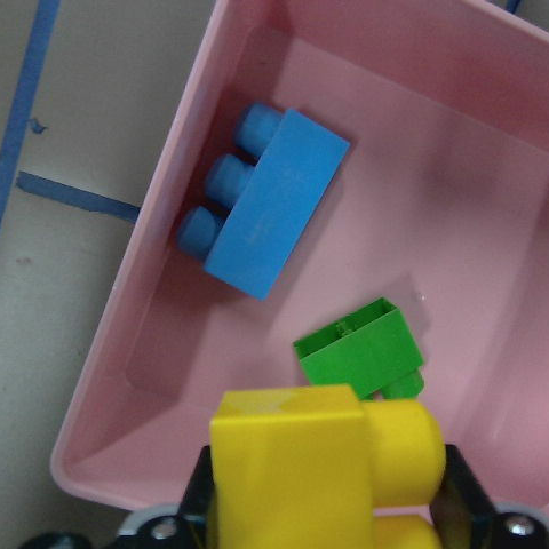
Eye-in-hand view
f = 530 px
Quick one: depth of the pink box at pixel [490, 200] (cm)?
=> 33.0
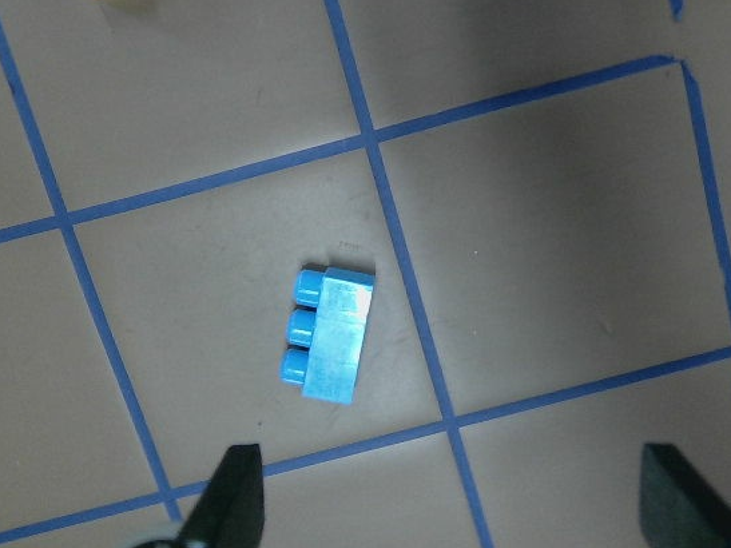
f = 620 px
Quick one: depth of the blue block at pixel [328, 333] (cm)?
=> 45.1
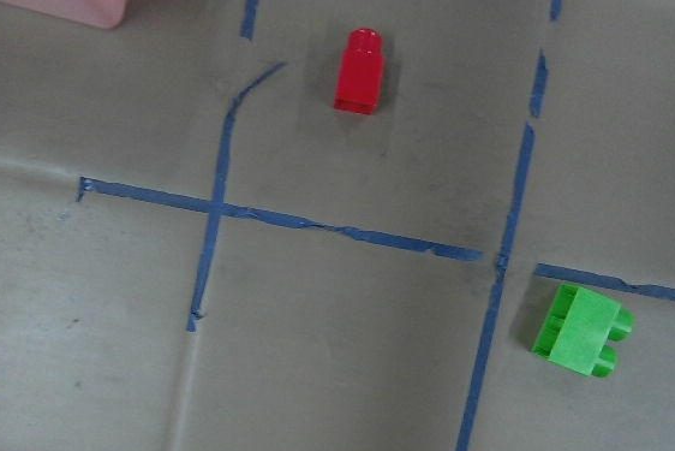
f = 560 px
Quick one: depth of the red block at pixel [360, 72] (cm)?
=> 41.4
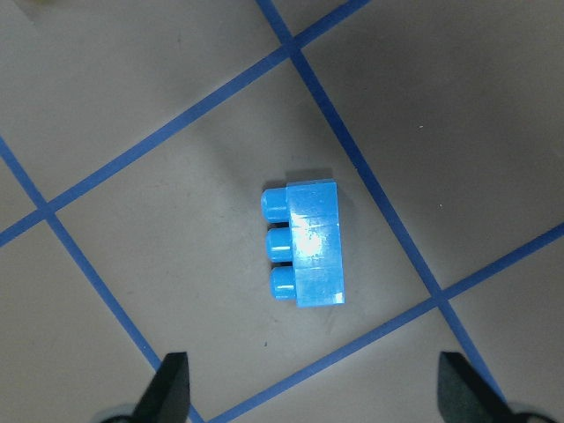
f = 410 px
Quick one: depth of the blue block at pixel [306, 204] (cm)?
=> 27.4
